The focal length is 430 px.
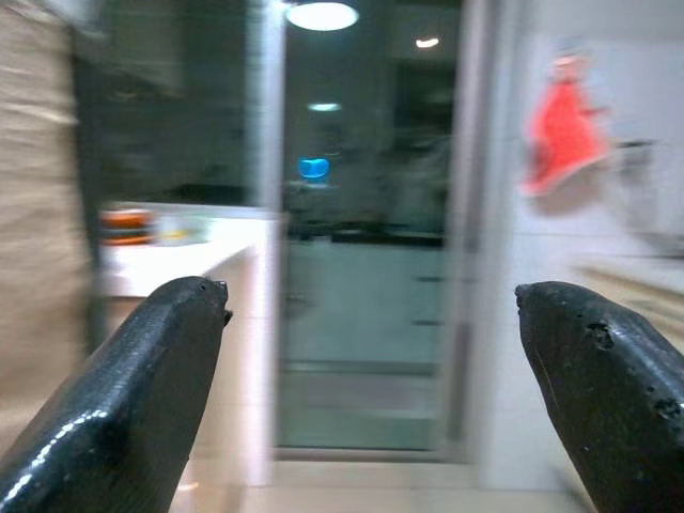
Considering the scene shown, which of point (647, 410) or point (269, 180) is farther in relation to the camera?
point (269, 180)

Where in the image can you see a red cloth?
(561,128)

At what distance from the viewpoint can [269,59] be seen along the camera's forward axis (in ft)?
3.650

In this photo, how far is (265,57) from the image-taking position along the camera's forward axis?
3.648 feet

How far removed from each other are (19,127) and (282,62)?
843 millimetres

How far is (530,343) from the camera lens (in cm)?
9.8

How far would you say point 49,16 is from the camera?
464 mm

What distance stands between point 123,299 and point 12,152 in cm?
32.2

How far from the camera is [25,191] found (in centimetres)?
40.3

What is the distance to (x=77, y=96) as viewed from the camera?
484 millimetres

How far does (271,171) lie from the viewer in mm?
1128

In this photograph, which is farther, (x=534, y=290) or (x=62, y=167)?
(x=62, y=167)

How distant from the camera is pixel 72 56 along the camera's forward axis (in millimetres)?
479

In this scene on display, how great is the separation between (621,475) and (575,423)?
0.53 inches

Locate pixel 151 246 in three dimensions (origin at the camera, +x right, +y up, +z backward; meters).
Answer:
(-0.422, 0.010, -0.936)

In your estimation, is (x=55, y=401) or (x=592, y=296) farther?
(x=592, y=296)

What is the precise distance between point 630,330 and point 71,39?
60.8 cm

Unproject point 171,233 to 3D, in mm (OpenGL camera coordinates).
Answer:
(-385, 39, -954)
